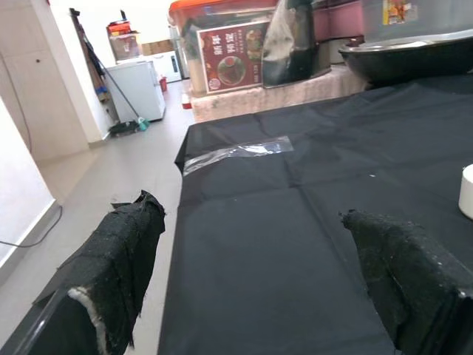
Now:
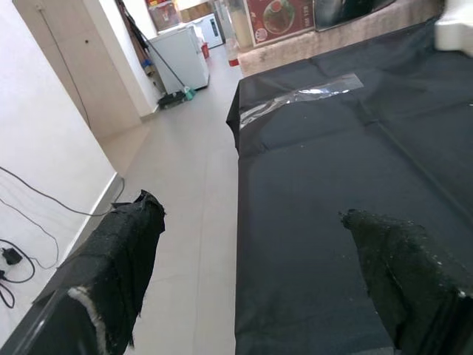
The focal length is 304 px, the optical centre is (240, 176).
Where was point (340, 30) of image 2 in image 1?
[284, 89]
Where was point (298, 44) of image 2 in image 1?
[247, 97]
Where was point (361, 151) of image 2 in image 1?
[282, 211]
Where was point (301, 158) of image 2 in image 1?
[233, 212]
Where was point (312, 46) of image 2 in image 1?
[259, 100]
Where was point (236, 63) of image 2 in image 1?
[189, 106]
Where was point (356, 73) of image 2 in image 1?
[289, 136]
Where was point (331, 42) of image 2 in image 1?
[276, 99]
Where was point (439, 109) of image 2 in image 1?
[347, 178]
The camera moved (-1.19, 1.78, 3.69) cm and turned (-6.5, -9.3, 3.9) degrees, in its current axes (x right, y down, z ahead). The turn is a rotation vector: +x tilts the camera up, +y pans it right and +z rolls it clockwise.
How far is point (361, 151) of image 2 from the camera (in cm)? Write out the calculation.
Same point in image 1: (282, 211)
Lens distortion: small
Corrected for the turn = (282, 211) rotated by (6.5, 9.3, -3.9) degrees = (335, 172)
Parallax in x = 335 - 361 = -26 px
Pixels from centre = 335 - 240 = 95 px
Depth = (focal length * move right - pixels from centre * move ahead) / parallax = (304 * (-1.19) - 95 * 3.69) / (-26) = (-361.76 - 350.55) / (-26) = -712.31 / (-26) = 27.4 cm
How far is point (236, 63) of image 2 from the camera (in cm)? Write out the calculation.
Same point in image 1: (189, 106)
Lens distortion: small
Corrected for the turn = (189, 106) rotated by (6.5, 9.3, -3.9) degrees = (232, 72)
Parallax in y = 72 - 63 = 9 px, too small to triangulate
Depth ~ 89.7 cm
